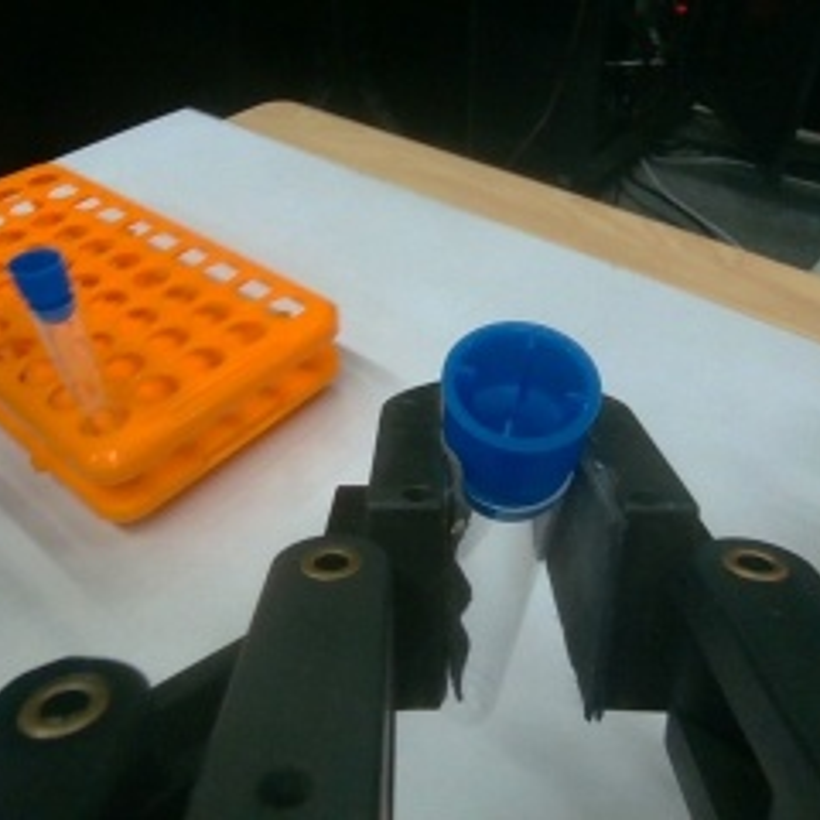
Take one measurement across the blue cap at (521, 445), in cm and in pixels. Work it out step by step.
Actual size ~ 2.4 cm
Edges: (521, 322), (521, 517)
Size in pixels = 517 - 322 = 195 px
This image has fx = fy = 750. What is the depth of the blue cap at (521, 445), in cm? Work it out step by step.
Distance = focal length * actual size / size in pixels = 750 * 2.4 / 195 = 9.2 cm
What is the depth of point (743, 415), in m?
0.335
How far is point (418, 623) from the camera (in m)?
0.079
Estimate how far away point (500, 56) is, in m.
1.477
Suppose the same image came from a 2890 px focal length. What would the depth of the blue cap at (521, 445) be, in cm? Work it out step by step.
Distance = focal length * actual size / size in pixels = 2890 * 2.4 / 195 = 35.6 cm
